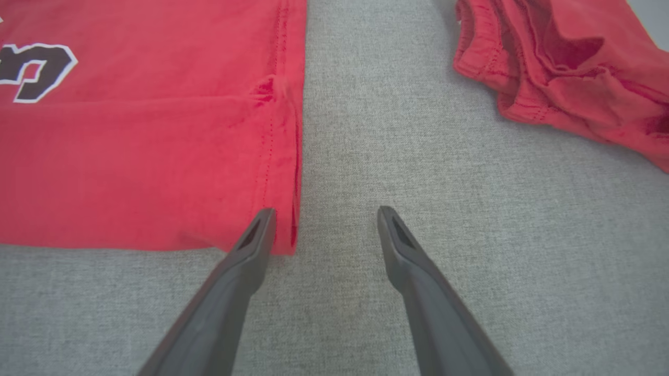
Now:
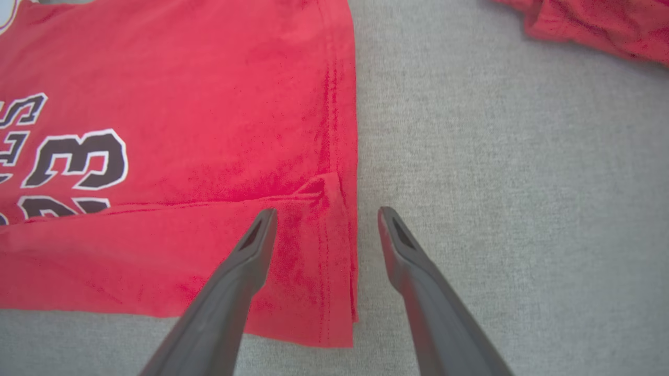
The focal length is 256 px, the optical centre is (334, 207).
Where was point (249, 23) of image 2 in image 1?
[187, 83]
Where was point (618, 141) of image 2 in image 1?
[601, 238]
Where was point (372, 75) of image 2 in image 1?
[332, 157]
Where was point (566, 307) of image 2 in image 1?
out of view
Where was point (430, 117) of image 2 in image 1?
[399, 209]
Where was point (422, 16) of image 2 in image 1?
[388, 89]
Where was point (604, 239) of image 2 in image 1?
[594, 356]
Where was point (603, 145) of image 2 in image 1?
[587, 243]
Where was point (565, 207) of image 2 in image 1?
[552, 320]
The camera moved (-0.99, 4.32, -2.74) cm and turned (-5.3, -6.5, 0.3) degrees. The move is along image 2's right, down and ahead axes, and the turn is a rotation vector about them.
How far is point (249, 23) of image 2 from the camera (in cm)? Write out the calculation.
In image 1: (187, 83)
Lens distortion: small
Without the rotation = (187, 83) rotated by (5.3, 6.5, -0.3) degrees = (217, 61)
Shift in y = 61 - 23 = 38 px
Pixels from centre = 61 - 207 = -146 px
Depth = (focal length · move down - pixels from centre · move ahead) / shift = (256 · 4.32 - (-146) · (-2.74)) / 38 = (1105.92 - 400.04) / 38 = 705.88 / 38 = 18.6 cm
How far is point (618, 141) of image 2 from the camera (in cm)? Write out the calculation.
In image 1: (601, 238)
Lens distortion: too large to triangulate
Estimated depth ≈ 14.3 cm
